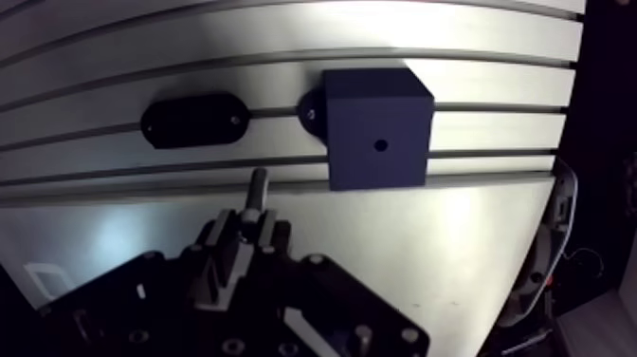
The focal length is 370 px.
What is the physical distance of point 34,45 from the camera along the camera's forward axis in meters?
0.26

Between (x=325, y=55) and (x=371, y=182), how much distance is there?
4.50 inches

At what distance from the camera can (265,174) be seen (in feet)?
0.67

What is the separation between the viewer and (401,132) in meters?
0.25

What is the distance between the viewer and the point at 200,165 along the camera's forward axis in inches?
13.72

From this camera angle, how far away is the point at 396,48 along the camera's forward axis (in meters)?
0.29

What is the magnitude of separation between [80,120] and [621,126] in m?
2.01

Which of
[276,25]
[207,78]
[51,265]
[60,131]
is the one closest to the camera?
[276,25]

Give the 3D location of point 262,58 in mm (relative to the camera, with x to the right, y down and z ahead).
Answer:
(-45, -110, 293)

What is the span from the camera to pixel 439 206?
1.191 ft

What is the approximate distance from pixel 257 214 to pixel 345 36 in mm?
178

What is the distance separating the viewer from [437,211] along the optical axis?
1.202 ft

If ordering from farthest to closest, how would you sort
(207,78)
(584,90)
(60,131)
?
(584,90)
(60,131)
(207,78)

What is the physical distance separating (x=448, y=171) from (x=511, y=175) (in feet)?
0.25

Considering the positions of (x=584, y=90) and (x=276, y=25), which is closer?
(x=276, y=25)

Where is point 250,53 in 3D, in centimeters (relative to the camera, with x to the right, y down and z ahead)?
(-5.3, -11.1, 28.3)

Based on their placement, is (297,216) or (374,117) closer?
(374,117)

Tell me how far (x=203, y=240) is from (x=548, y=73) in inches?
13.19

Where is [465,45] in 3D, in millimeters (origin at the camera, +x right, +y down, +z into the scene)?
(131, -124, 277)

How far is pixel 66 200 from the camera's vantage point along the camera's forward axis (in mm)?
357

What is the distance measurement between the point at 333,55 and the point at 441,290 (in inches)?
12.57

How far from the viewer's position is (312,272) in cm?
12.1

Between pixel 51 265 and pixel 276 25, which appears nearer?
pixel 276 25
